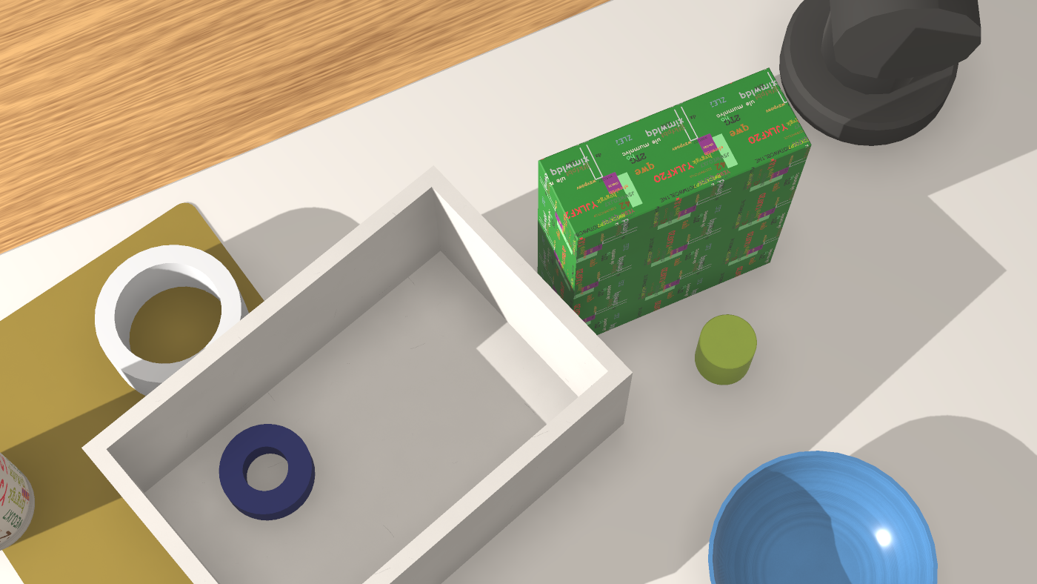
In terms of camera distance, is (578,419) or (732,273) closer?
(578,419)

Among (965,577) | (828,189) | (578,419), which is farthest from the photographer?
(828,189)

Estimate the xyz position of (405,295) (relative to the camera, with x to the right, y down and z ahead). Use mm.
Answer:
(-83, 2, 1270)

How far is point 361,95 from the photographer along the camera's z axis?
231.4cm

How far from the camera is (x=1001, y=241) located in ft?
4.219

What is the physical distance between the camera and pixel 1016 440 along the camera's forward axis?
4.042 ft

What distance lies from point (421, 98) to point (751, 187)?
1.061ft

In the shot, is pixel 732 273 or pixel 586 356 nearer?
pixel 586 356

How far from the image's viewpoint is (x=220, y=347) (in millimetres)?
1134

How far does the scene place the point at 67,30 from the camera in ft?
7.719

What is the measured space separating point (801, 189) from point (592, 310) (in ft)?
0.691

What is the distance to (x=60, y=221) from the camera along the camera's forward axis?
2253 mm

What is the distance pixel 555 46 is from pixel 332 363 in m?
0.309

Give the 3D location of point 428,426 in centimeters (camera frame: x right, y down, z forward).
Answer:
(-6.5, 9.7, 123.5)

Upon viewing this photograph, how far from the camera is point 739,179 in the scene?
42.98 inches

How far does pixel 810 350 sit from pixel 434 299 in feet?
0.914

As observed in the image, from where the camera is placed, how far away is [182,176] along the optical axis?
7.461ft

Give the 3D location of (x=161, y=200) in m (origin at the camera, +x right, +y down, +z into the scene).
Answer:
(-0.270, -0.069, 1.303)

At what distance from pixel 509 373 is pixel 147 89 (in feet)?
4.021

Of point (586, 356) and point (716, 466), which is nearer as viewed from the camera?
point (586, 356)

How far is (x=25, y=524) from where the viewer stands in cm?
120.8

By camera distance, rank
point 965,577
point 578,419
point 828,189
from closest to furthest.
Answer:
1. point 578,419
2. point 965,577
3. point 828,189

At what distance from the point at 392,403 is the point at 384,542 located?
102 mm
